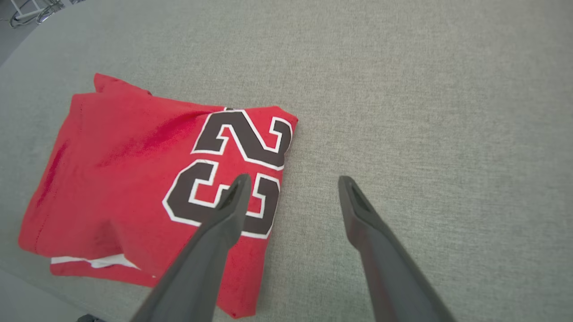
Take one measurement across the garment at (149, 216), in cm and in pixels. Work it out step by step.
True span ≈ 15.9 cm
Edges: (135, 283), (175, 100)
Span in the image = √((175 − 135)² + (283 − 100)²) = 187 px
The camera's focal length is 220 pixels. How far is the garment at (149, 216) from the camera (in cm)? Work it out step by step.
Depth = focal length × true span / span in the image = 220 × 15.9 / 187 = 18.7 cm
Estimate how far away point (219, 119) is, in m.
0.179
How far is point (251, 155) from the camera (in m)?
0.159
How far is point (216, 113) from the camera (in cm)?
18.5
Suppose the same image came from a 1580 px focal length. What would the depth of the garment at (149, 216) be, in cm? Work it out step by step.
Depth = focal length × true span / span in the image = 1580 × 15.9 / 187 = 134.3 cm
